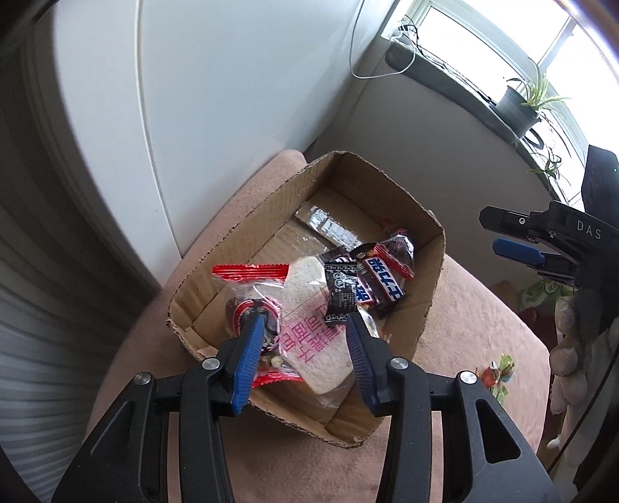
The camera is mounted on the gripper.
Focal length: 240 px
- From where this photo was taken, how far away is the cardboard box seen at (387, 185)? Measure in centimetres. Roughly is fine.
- The cardboard box seen at (387, 185) sits about 26 centimetres away.
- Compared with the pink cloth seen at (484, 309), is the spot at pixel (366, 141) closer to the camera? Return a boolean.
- false
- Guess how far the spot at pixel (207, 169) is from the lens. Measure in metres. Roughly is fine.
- Roughly 0.19 metres from the viewpoint.
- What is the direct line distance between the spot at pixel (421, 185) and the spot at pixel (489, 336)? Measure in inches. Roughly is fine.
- Around 21 inches.
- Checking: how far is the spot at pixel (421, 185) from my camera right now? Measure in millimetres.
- About 677 millimetres.
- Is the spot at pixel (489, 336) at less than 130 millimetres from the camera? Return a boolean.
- false
